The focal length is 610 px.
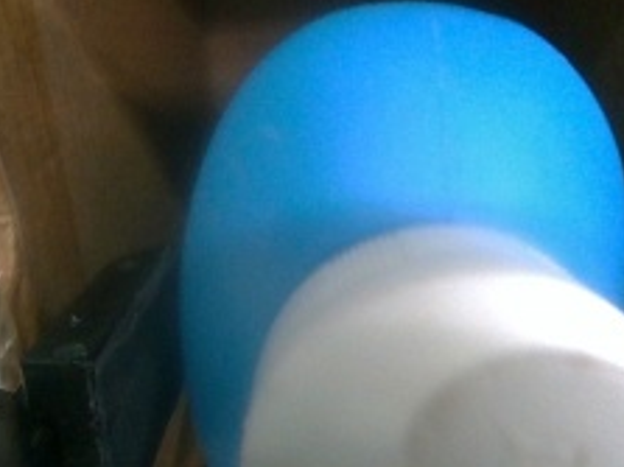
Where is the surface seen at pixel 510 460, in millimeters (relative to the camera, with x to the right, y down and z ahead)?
(17, 19, 51)

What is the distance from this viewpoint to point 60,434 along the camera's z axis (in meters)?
0.066

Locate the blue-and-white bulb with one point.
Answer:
(415, 353)

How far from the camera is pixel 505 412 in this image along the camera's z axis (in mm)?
51

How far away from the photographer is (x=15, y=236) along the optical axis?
0.075 m

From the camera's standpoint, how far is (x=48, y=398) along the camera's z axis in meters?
0.065

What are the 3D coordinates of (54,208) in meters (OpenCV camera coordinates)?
(-0.032, -0.003, 0.076)

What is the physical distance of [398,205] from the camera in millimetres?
70

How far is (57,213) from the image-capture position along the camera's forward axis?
0.077m

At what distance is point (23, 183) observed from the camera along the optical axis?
8.0 cm

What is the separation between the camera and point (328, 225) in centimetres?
7.1
